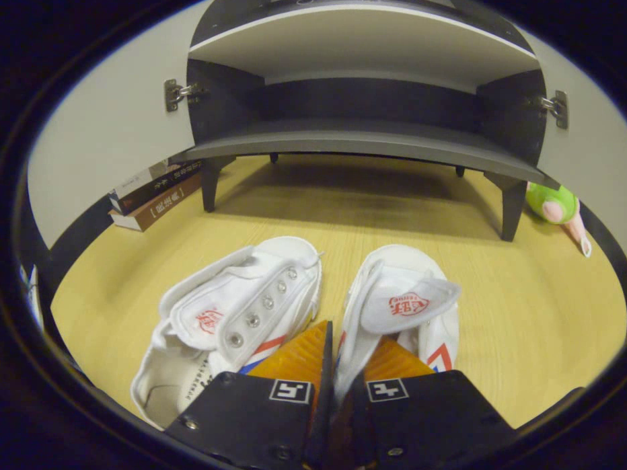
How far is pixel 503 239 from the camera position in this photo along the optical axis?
21.5cm

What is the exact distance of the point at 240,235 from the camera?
274mm

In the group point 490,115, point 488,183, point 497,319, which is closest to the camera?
point 497,319

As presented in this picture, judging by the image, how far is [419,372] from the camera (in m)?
0.073

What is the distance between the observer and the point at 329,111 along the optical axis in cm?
40.2

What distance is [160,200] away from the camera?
0.333m

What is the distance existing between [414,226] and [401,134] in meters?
0.133

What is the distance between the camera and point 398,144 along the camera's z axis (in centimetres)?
17.3

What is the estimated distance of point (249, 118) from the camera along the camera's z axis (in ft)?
1.226

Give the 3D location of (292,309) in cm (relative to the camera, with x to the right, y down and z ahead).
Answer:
(-1.7, 6.4, 15.3)

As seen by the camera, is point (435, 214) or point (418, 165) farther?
point (418, 165)

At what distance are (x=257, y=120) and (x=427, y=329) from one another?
504mm

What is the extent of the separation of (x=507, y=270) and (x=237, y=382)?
287mm

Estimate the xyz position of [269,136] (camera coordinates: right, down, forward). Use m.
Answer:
(-0.056, -0.136, 0.234)

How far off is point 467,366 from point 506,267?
0.153m

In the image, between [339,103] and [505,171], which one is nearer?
[505,171]

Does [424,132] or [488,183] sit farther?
[488,183]

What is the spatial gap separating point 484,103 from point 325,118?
348mm

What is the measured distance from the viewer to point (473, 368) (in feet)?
0.341

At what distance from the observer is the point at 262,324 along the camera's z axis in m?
0.131

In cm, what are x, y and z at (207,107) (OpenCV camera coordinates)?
(-18.0, -23.5, 26.0)

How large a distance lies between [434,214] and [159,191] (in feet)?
1.592

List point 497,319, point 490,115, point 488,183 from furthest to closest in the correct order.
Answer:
point 488,183
point 490,115
point 497,319
